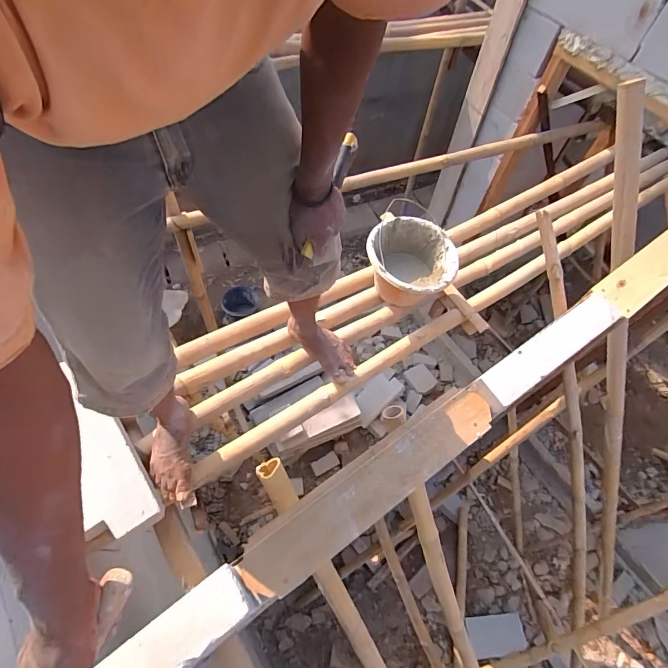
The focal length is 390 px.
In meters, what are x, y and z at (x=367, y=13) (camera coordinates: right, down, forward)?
(0.029, -0.277, 0.339)

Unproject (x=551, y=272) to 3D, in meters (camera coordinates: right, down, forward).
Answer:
(0.641, -0.183, 1.158)

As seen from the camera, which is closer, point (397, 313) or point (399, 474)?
point (399, 474)

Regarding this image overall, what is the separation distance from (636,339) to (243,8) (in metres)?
2.233

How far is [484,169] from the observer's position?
259.0 centimetres

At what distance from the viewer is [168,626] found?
563 mm

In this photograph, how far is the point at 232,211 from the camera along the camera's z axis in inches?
24.75

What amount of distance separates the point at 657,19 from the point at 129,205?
2.147 meters

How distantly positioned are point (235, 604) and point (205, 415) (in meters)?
0.549

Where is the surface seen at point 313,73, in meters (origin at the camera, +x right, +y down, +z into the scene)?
(-0.023, -0.301, 0.454)

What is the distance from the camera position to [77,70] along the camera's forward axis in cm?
20.6

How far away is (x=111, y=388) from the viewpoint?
22.13 inches

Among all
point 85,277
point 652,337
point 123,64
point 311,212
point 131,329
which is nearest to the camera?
point 123,64

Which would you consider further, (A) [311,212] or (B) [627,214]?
(B) [627,214]

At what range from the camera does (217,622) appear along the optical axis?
0.565 m

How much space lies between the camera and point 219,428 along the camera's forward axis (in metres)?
2.205

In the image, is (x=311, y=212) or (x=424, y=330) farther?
(x=424, y=330)

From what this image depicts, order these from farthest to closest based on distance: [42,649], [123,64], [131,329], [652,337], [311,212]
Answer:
[652,337] → [311,212] → [131,329] → [42,649] → [123,64]

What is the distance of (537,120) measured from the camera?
2078 millimetres

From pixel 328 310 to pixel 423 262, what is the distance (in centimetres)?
34.8

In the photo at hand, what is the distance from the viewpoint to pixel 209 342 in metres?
1.142

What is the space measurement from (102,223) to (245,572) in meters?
0.566

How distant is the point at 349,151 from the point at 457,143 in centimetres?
223.5
